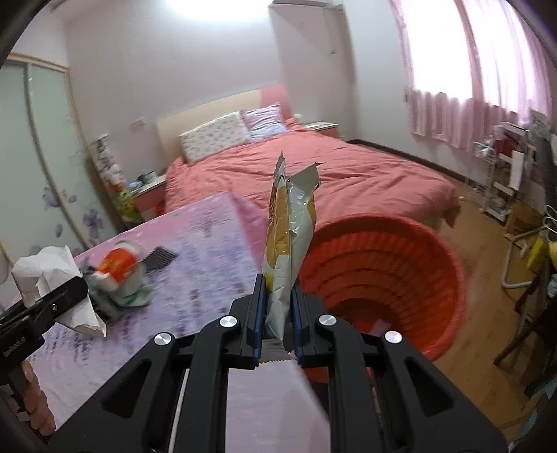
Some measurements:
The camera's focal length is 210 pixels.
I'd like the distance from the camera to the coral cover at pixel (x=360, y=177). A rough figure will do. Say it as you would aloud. three feet
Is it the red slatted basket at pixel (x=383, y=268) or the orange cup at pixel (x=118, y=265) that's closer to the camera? the orange cup
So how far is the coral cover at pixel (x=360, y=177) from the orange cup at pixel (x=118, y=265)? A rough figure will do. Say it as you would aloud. three feet
